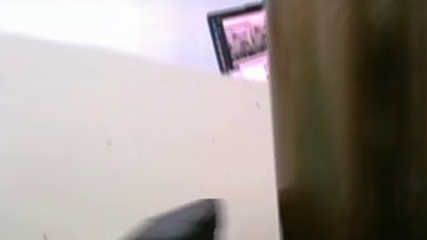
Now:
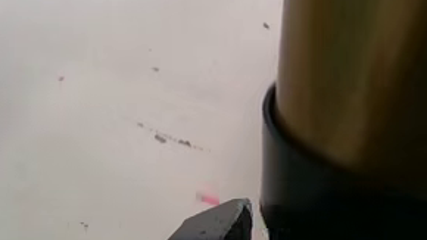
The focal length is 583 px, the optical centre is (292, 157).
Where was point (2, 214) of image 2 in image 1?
out of view
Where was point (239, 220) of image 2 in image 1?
on the gripper
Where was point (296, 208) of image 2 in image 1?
on the gripper
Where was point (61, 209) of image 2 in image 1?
out of view
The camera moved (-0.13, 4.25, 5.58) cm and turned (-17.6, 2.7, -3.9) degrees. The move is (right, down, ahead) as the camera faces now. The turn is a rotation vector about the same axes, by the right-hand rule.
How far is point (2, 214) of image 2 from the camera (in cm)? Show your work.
Same point in image 1: out of view, so can't triangulate
Depth by eye ≈ 15.1 cm
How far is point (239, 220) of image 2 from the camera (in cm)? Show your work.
Same point in image 1: it moves with the camera, so can't triangulate
Depth by eye ≈ 8.6 cm
